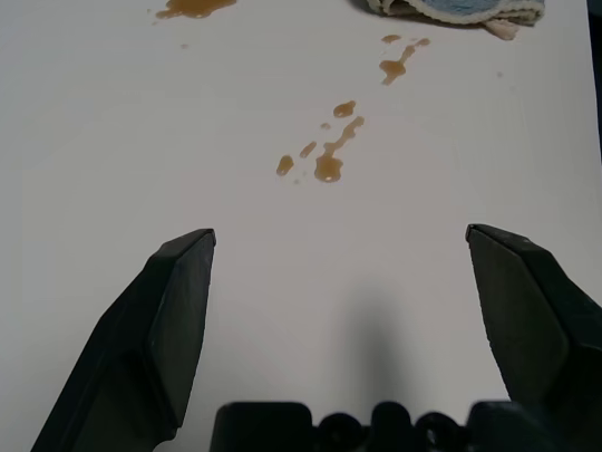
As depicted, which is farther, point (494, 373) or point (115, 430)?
point (494, 373)

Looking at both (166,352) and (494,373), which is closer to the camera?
(166,352)

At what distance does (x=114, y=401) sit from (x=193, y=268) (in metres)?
0.036

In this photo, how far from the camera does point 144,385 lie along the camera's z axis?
0.248 ft

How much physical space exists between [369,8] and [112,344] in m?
0.339

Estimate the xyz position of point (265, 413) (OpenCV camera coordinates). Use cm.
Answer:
(-0.5, 2.8, 6.7)

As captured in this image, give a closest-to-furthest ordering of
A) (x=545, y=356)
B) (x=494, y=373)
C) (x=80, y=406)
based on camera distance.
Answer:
(x=80, y=406) < (x=545, y=356) < (x=494, y=373)

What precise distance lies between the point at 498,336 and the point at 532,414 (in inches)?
1.91

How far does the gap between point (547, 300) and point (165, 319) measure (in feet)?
0.252

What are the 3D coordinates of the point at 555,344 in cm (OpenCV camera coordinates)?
(5.0, 2.3, 8.6)

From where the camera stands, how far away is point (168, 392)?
0.262ft

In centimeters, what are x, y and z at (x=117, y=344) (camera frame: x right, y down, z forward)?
(-3.0, 1.9, 7.2)

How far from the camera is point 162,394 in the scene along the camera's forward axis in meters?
0.078

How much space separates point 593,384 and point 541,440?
0.101 feet

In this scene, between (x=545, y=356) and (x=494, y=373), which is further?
(x=494, y=373)

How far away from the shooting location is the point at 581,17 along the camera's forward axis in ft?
1.236

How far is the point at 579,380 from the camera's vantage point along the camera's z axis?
0.081m

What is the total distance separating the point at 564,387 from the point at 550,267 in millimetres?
28

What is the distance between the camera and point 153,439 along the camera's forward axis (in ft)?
0.271

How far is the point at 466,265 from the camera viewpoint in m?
0.205

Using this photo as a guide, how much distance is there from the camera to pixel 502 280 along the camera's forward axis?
10.8 centimetres

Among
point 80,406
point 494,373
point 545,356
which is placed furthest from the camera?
point 494,373

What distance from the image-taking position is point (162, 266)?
0.298 feet
